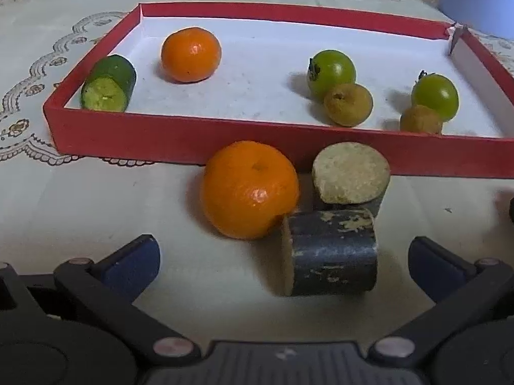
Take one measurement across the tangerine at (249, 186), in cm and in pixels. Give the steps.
Physical size ≈ 4.3 cm
Edges: (210, 222), (284, 155)
Size in pixels = sqrt((284 - 210)^2 + (222 - 155)^2) = 100 px
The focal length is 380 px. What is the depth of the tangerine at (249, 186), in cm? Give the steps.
Distance from the camera = focal length * physical size / size in pixels = 380 * 4.3 / 100 = 16.3 cm
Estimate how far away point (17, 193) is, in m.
0.17
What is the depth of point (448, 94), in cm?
24.3
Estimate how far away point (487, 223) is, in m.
0.19
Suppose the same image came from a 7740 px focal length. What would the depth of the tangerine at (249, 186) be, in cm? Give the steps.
Distance from the camera = focal length * physical size / size in pixels = 7740 * 4.3 / 100 = 332.8 cm
